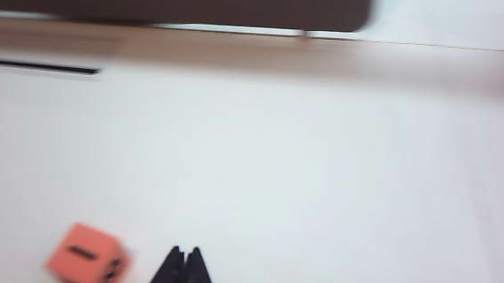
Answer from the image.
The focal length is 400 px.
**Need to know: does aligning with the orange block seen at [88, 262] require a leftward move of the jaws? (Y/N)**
Y.

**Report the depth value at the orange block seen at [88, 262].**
36.9 centimetres.

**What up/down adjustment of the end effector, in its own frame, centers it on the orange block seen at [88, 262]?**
23.1 centimetres down.

